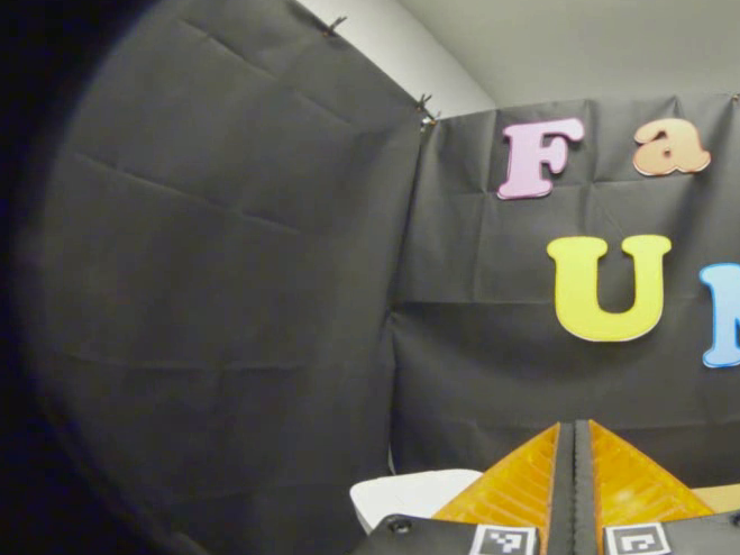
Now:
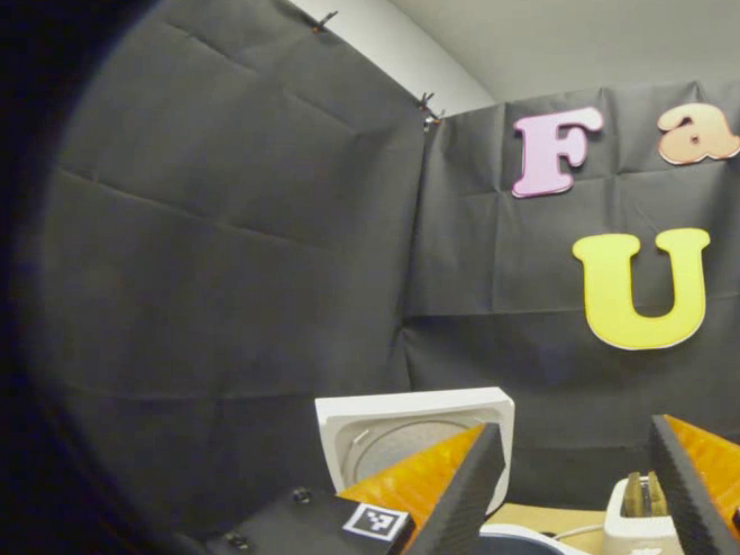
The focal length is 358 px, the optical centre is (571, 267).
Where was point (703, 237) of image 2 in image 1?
[665, 244]
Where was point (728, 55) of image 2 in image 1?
[720, 67]
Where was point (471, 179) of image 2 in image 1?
[460, 179]
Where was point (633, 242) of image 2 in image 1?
[602, 245]
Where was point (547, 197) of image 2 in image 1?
[528, 200]
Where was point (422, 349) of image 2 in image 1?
[408, 332]
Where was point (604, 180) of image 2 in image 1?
[580, 187]
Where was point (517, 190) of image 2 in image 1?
[501, 192]
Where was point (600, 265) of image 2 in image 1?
[570, 264]
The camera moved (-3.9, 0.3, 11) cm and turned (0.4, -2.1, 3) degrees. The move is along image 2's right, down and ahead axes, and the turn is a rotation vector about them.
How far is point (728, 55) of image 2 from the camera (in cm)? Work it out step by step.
In image 1: (720, 67)
Lens distortion: too large to triangulate
Depth by eye ≈ 216.2 cm
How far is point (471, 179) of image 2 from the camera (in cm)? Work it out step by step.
In image 1: (460, 179)
Lens distortion: too large to triangulate
Depth by eye ≈ 112.0 cm
